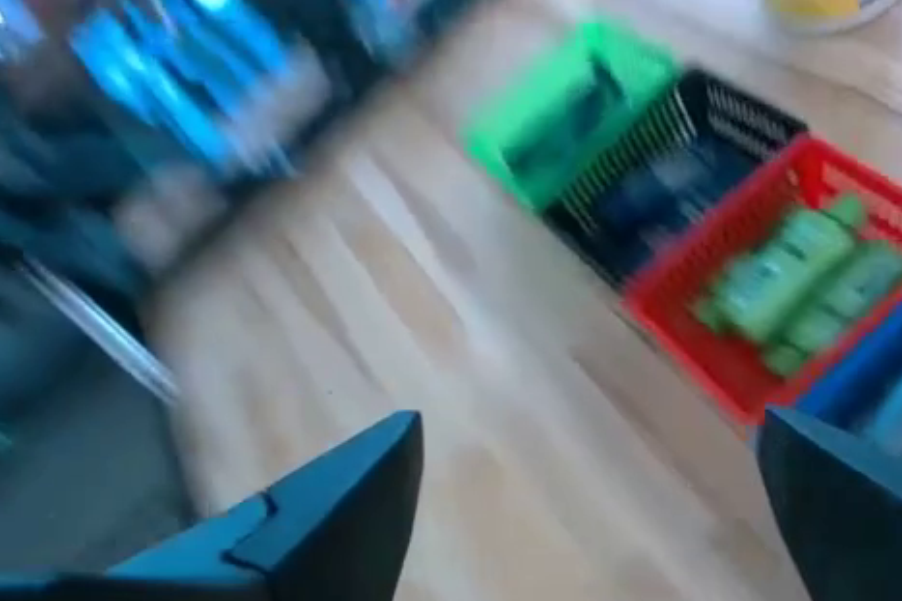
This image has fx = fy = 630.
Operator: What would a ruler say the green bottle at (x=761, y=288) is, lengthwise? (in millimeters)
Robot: It's about 104 millimetres long.
